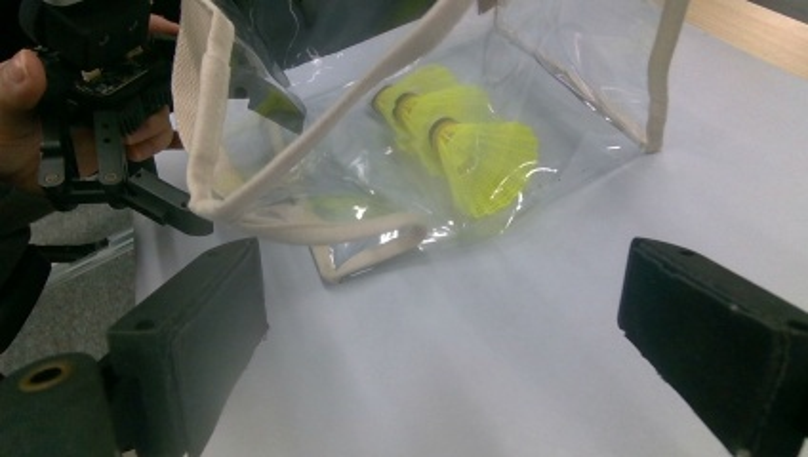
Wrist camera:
Q1. What's the yellow shuttlecock at pixel [486, 151]'s width? Tell me briefly.
A1. 2.3 in or so.

Q2. Quick one: depth of the bag? Answer in a sentence.
A2. The bag sits about 12.1 in away.

